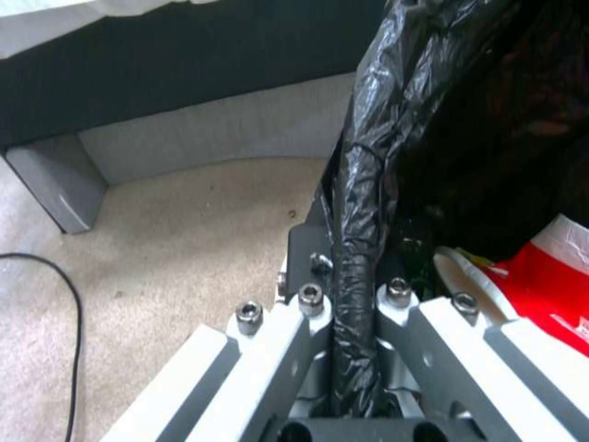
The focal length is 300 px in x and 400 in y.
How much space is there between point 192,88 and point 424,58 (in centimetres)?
42.9

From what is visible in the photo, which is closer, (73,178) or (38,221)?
(73,178)

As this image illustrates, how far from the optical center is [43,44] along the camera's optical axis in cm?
38.9

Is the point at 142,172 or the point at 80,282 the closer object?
the point at 80,282

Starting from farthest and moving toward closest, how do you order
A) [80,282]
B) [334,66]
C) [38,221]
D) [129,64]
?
[38,221] > [80,282] > [334,66] > [129,64]

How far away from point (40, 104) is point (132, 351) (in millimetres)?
311

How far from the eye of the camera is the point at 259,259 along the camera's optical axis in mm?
523

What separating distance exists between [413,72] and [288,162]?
0.543m

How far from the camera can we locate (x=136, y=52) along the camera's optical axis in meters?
0.420

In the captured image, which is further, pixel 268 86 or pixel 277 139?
pixel 277 139

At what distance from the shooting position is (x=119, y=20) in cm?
38.7

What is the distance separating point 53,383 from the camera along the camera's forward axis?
450 mm

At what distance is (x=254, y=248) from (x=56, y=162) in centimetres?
38.7

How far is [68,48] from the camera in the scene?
1.304 ft

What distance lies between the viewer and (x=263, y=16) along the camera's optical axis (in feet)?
1.385

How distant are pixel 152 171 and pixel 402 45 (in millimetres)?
675

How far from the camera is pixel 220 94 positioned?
48.7 centimetres

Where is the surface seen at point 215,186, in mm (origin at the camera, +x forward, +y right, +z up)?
(644, -170, 61)

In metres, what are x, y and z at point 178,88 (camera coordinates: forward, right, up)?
(0.468, -0.182, 0.161)

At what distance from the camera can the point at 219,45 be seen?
43.7 cm

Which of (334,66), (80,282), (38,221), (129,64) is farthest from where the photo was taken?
(38,221)

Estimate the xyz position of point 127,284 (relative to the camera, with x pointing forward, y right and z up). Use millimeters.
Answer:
(535, -301, -82)

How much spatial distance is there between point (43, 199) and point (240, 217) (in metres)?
0.365
